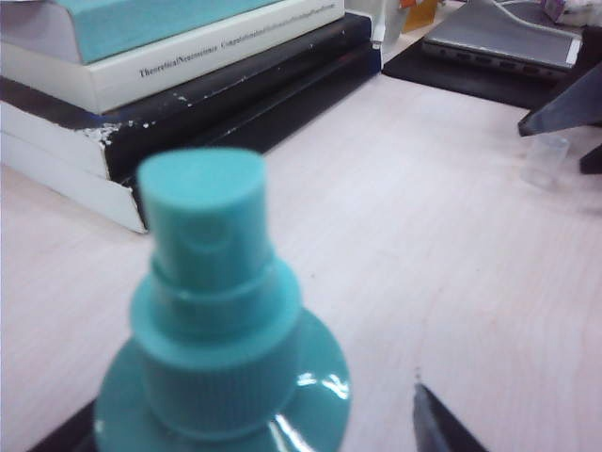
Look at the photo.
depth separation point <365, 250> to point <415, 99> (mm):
143
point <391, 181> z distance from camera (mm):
258
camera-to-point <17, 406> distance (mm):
143
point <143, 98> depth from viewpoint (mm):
220
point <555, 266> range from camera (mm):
205
